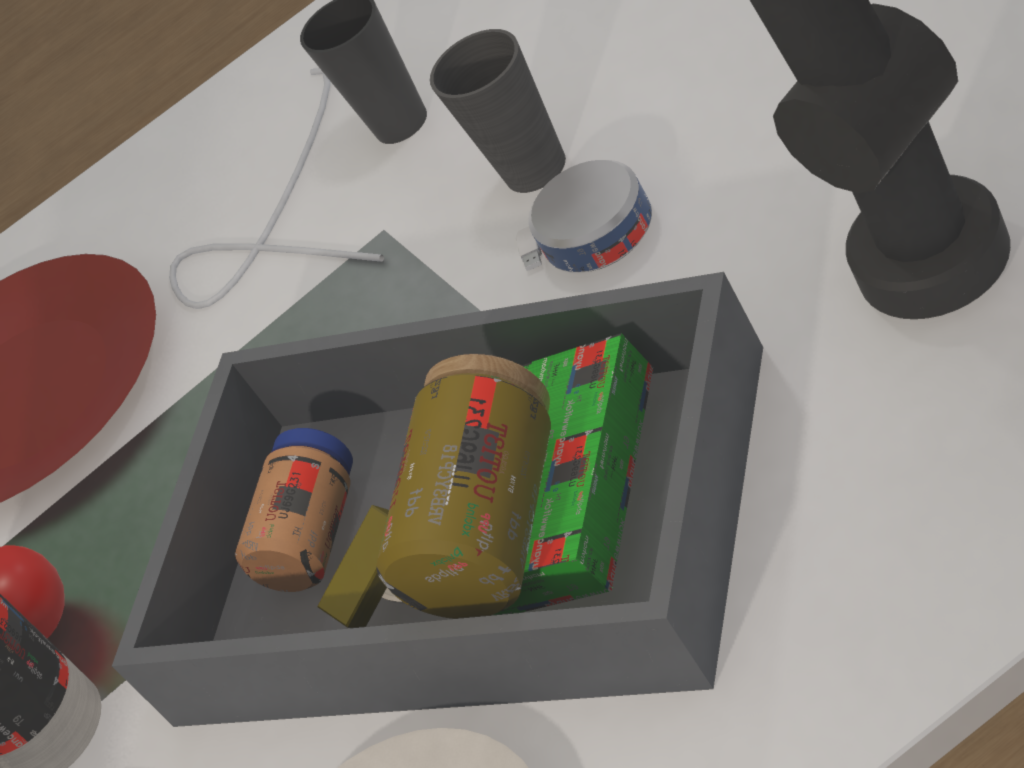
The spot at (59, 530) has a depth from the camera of 5 feet.
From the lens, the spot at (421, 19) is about 6 feet away.
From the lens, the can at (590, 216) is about 5 feet away.
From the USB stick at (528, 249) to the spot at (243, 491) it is 1 foot.
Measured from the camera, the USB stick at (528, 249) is 5 feet away.
